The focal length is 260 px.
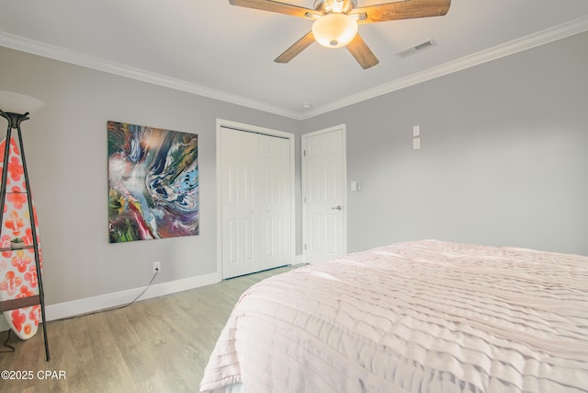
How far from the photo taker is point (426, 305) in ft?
2.65

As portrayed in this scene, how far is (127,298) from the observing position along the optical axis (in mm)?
2699

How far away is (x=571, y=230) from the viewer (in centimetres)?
211

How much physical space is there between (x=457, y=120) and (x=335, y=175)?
5.36 feet

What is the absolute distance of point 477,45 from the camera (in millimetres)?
2355

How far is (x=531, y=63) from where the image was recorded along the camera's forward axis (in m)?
2.27

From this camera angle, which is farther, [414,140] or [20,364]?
[414,140]

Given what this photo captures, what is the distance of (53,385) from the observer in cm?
153

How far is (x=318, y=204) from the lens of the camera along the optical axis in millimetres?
4055

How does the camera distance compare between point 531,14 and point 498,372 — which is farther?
point 531,14

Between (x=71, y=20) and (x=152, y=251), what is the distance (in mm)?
2148

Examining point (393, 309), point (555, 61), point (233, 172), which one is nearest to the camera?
point (393, 309)

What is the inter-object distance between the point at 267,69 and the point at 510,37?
2.20 m

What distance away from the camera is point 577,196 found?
2.08 m

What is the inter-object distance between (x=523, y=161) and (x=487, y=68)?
0.95 meters

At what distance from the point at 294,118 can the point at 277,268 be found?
2.39 metres

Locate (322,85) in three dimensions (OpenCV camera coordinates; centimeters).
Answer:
(35, -136, 317)

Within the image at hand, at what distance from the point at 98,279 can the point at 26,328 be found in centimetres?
61

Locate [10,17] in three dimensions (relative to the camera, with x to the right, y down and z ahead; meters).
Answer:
(-2.12, -1.34, 1.94)

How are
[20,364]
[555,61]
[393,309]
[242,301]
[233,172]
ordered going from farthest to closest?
[233,172]
[555,61]
[20,364]
[242,301]
[393,309]

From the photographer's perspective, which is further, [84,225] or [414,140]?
[414,140]

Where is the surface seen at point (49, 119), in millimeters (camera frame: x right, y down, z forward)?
(-2214, -698, 2346)

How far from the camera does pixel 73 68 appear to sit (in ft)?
8.05
